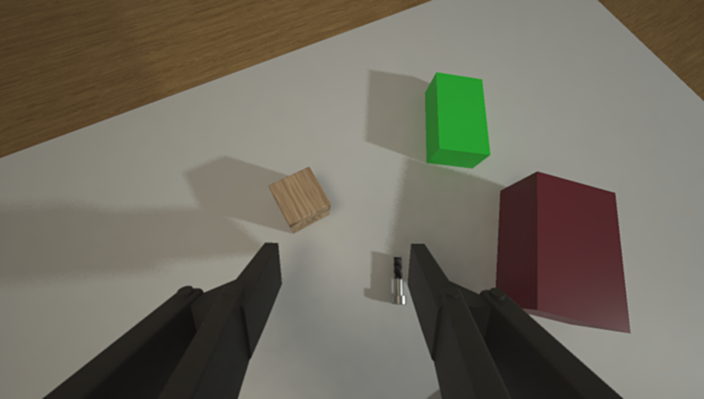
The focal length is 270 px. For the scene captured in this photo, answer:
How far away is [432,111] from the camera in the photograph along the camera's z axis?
0.641 feet

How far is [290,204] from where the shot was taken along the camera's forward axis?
5.86 inches

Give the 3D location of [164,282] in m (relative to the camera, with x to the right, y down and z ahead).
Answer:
(-0.107, 0.047, 0.152)

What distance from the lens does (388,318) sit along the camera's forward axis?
161 millimetres

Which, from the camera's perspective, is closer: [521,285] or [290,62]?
[521,285]

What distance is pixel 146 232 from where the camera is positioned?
159mm

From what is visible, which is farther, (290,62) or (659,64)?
(659,64)

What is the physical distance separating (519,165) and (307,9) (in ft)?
4.735

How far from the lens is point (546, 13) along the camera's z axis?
0.268m

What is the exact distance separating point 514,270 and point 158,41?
1511mm

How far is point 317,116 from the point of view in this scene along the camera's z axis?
0.198 metres

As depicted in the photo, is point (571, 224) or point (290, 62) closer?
point (571, 224)

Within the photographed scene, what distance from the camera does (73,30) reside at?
1095 millimetres

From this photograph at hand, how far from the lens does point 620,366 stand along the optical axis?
16.9 centimetres

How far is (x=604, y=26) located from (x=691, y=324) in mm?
279

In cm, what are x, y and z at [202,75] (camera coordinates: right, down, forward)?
(-62.1, -51.4, 110.5)

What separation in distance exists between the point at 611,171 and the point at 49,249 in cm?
39.0

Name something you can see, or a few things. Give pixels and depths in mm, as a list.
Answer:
- block [562,252]: 150 mm
- bolt [398,283]: 161 mm
- cube [300,199]: 150 mm
